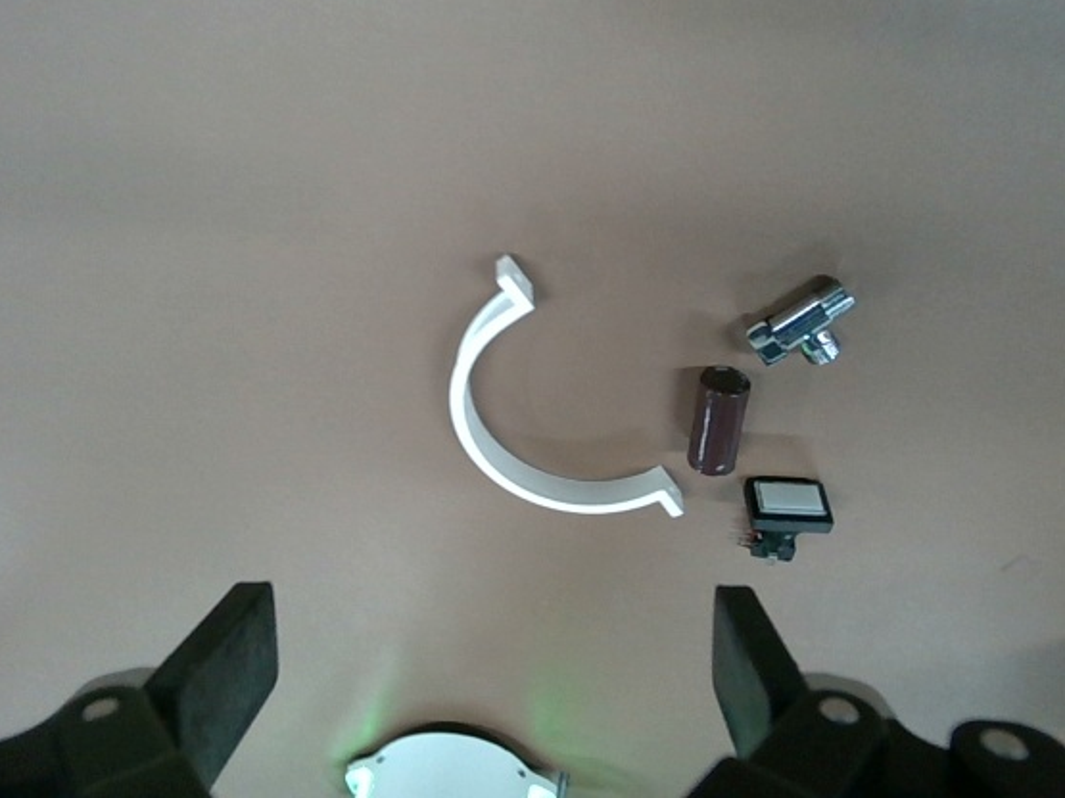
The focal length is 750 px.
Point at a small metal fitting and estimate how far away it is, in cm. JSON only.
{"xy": [801, 323], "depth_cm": 40.6}
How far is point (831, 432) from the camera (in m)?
0.46
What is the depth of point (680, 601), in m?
0.55
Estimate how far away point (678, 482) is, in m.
0.49
